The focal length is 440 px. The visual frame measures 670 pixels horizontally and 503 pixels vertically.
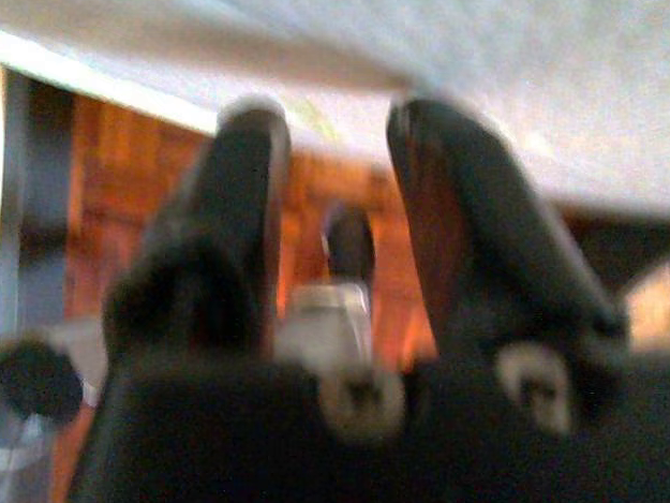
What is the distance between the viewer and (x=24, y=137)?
0.65m

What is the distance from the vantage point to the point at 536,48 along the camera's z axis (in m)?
0.08

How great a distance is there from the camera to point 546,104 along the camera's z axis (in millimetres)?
104

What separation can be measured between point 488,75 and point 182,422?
88 millimetres

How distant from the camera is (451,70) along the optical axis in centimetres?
9.4

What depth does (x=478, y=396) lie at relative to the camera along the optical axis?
0.06 meters

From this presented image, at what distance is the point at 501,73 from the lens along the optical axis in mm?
91

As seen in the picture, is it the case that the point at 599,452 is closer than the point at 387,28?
Yes

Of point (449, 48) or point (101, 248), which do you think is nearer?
point (449, 48)

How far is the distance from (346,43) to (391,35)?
0.038 ft

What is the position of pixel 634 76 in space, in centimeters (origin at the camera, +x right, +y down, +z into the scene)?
(5.8, -3.4, 8.3)

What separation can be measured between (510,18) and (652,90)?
40 mm

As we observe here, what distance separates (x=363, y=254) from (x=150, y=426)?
574mm

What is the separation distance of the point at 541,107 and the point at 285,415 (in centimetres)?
9.5

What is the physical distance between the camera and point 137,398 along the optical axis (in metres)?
0.06

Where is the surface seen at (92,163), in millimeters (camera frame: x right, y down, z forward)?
(-401, -146, 715)

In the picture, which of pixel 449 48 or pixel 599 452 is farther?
pixel 449 48

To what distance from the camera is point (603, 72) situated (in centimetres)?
8.3

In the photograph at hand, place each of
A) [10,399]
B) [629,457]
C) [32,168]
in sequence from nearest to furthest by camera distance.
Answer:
[629,457], [10,399], [32,168]

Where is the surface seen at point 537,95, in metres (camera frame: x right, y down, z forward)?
(0.047, -0.036, 0.100)

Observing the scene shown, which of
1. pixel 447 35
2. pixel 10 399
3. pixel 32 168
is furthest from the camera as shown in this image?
pixel 32 168

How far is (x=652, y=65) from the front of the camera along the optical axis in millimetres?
78

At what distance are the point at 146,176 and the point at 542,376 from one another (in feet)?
2.43
